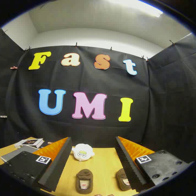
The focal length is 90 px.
How much extra distance from the camera does the spot at x=150, y=94 have compared with the wooden tabletop seen at x=103, y=166, in cm? Leave out the unit.
72.6
Which is the closer of the two, the white round plush toy seen at x=82, y=152 or the spot at x=134, y=73?
white round plush toy seen at x=82, y=152
Work out how far the wooden tabletop seen at x=103, y=166 is from the spot at x=93, y=63. In cm, please. Leave out the unit.
122.5
